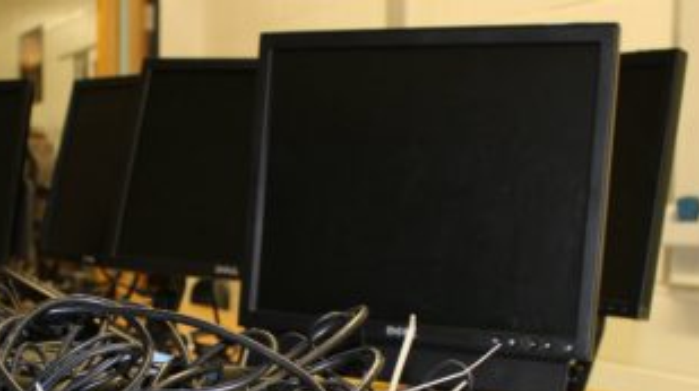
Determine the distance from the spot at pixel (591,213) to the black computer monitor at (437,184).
15 cm.
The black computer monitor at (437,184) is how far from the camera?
138 cm.
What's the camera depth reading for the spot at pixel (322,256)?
144 cm.
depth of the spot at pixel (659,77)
153 cm.
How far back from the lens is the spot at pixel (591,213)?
130 cm.
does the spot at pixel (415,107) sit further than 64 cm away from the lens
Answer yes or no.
Yes.
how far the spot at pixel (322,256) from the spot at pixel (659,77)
40 cm.
